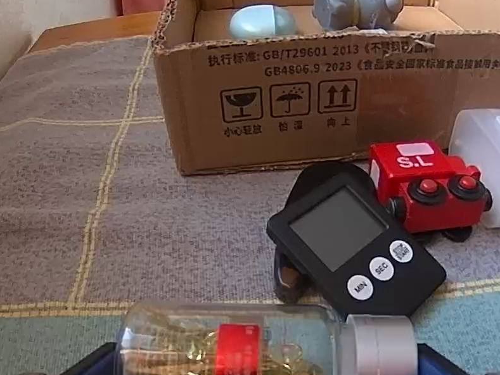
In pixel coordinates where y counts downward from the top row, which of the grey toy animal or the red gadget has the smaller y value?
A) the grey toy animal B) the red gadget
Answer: A
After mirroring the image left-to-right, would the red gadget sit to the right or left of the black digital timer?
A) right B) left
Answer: B
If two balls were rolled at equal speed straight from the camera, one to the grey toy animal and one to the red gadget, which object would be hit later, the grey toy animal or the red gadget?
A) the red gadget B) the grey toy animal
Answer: B
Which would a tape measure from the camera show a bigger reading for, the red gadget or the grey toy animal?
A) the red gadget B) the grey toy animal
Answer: B
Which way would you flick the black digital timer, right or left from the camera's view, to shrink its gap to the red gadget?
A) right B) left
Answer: A
